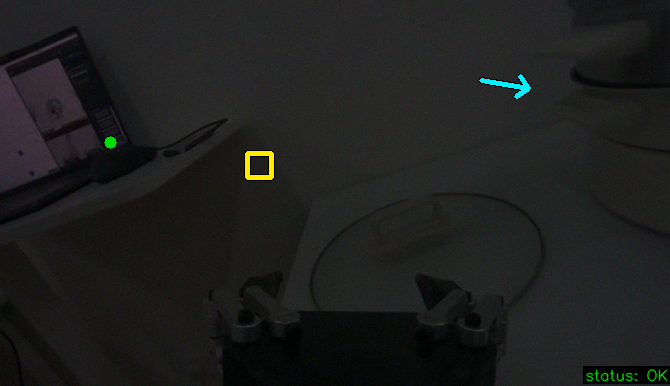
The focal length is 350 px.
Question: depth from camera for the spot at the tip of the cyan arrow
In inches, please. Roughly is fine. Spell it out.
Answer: twenty-four inches

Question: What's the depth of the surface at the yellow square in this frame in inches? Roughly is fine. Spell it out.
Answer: twenty-eight inches

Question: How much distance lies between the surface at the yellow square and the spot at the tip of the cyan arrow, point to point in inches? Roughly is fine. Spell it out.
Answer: twenty-one inches

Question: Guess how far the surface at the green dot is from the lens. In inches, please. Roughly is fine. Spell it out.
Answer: twenty-six inches

